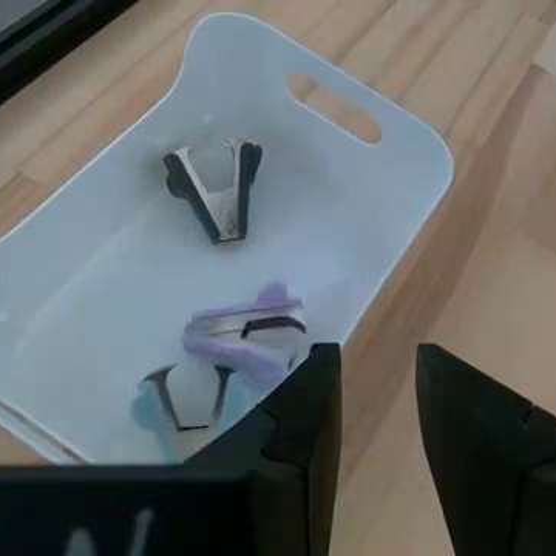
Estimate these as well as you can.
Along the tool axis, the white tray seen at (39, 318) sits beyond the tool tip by 0.121 m.
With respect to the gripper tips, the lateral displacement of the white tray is 0.153 m to the left.
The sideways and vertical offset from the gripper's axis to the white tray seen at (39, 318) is 0.153 m to the left and 0.042 m down.
